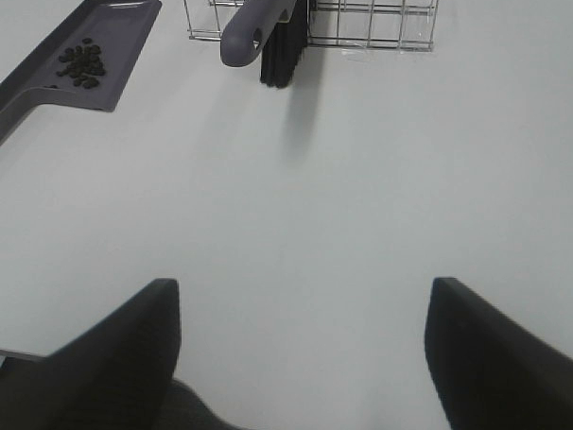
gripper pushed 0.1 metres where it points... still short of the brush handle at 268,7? Yep
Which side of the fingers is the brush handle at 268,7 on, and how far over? 0.022 metres left
